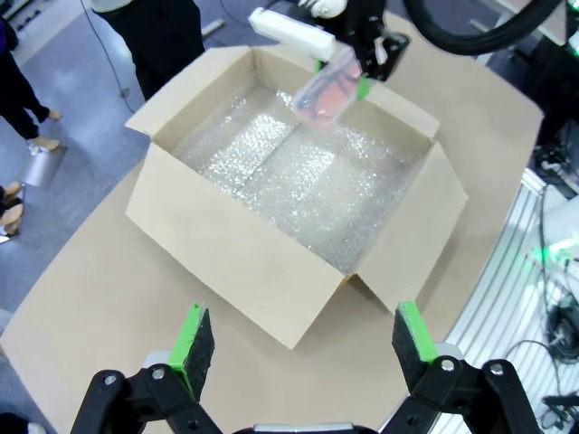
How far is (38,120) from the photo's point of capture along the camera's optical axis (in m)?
1.60

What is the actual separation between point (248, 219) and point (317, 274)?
0.368ft

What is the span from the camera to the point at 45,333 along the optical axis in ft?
1.47

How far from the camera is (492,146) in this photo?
579 mm

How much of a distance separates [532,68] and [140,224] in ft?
7.88

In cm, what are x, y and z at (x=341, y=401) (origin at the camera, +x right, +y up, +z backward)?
(7.6, -26.1, -42.4)

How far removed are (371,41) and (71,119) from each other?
7.020ft

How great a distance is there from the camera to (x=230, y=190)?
1.720 feet

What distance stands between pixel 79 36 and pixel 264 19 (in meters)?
2.93

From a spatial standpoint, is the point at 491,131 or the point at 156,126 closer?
the point at 156,126

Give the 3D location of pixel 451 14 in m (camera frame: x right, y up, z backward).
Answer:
(1.389, 1.781, -2.156)

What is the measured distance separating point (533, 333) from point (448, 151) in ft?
1.55

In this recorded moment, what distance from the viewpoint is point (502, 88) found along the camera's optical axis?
64.8 cm

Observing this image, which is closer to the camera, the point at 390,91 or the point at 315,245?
the point at 315,245

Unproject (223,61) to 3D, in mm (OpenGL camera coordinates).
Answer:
(-119, 289, -535)

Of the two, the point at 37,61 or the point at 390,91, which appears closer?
the point at 390,91

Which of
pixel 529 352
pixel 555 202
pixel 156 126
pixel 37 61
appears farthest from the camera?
pixel 37 61

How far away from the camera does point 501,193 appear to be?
541mm

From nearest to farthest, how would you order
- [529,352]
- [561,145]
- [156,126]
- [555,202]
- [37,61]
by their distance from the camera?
[156,126] → [529,352] → [555,202] → [561,145] → [37,61]

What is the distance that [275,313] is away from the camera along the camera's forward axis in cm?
42.4

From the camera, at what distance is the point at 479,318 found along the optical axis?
0.60 m

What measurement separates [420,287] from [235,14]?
237.9 cm

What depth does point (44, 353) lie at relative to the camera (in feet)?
1.42
